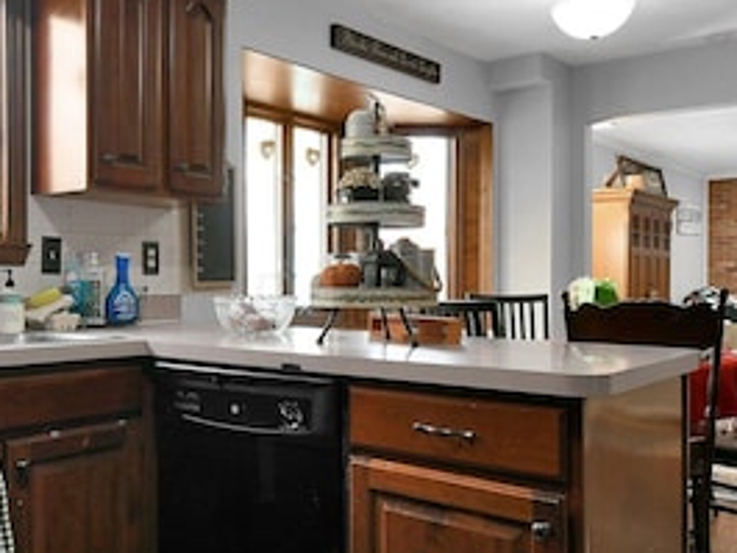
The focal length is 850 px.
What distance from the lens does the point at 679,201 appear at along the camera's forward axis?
10282 mm

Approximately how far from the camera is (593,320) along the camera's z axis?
3.15 m

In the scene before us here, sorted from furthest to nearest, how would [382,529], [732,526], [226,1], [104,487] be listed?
[732,526]
[226,1]
[104,487]
[382,529]

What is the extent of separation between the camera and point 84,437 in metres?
2.15

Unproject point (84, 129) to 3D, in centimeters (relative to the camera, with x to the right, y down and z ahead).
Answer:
(-93, -48, 268)

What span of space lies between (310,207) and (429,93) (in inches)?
38.4

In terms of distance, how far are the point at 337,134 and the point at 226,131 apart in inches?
73.8

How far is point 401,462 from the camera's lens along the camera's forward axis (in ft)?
5.94

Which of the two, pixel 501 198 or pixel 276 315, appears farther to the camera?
pixel 501 198

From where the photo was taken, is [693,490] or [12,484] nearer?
[12,484]

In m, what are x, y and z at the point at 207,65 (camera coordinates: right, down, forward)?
(-0.62, -0.80, 3.18)

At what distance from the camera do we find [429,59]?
508 centimetres

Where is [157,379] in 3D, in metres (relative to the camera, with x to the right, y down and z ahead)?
(-0.61, 0.29, 2.34)

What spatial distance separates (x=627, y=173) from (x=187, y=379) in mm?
7427

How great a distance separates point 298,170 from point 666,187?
6.64m

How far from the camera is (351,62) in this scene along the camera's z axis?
4.45 metres

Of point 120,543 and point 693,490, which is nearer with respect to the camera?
point 120,543

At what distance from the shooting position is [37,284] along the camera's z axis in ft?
9.32

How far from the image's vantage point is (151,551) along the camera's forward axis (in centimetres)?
232

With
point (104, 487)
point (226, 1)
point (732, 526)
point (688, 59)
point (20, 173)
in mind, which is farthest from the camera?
point (688, 59)

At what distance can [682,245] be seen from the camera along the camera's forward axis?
11.1m

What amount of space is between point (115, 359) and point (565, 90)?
4.41 m

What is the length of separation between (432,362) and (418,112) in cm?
377
